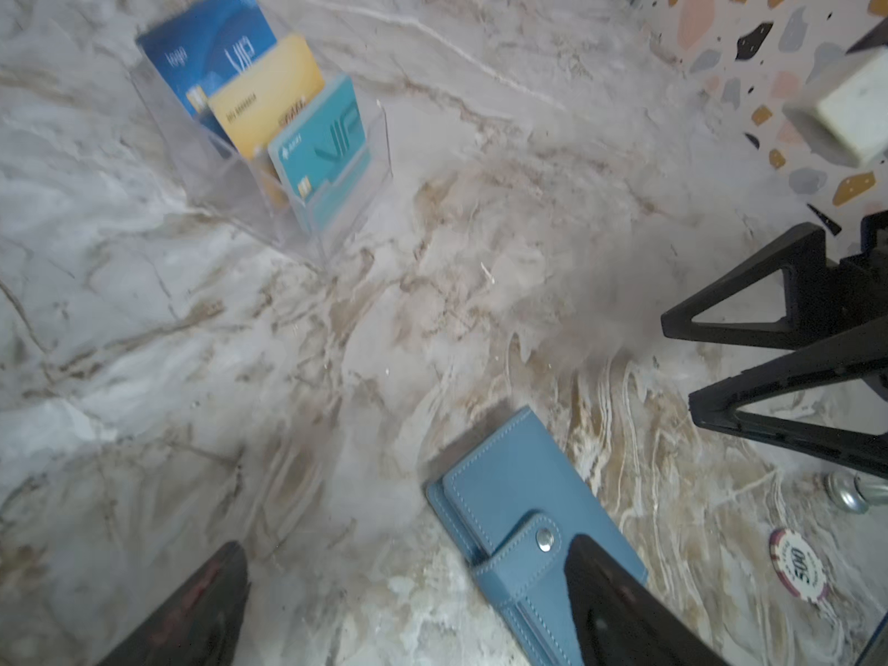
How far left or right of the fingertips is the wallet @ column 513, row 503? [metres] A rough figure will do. right: 0.06
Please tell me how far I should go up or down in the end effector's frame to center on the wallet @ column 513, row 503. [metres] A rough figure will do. down: 0.07
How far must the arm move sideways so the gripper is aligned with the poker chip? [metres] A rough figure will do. right: 0.26
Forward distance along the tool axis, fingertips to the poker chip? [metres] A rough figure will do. 0.10
